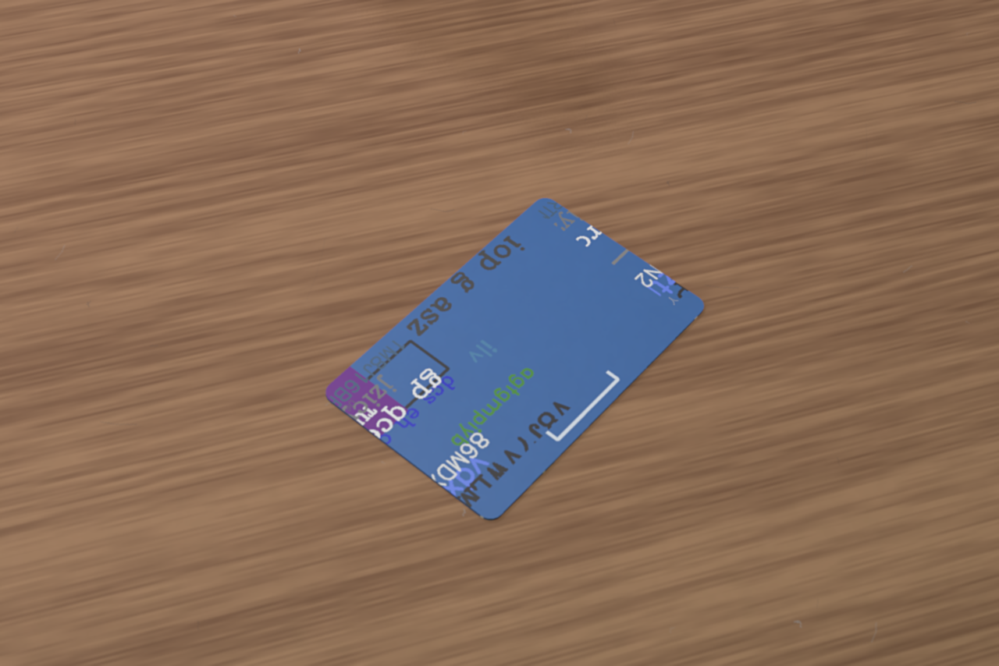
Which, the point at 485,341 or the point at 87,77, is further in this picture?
the point at 87,77

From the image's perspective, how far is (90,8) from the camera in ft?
1.58

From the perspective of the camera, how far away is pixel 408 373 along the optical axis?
414 millimetres

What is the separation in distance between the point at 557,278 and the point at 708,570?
0.09m

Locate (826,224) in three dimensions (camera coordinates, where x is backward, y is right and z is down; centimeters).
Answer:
(-45.2, 8.7, -2.9)

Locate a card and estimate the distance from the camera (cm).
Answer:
(514, 356), 41.9 cm

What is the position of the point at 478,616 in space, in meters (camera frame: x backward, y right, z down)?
(-0.377, -0.005, 0.063)

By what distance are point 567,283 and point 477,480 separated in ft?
0.21

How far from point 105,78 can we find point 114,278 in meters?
0.07

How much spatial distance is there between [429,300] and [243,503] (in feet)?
0.24

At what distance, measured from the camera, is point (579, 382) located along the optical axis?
16.35 inches

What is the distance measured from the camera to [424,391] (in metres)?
0.41

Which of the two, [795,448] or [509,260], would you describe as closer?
[795,448]

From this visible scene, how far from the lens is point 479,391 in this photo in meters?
0.41

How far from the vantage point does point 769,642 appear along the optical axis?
378 mm

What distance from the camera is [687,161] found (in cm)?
46.2

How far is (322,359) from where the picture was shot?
416 mm

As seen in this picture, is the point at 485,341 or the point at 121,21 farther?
the point at 121,21
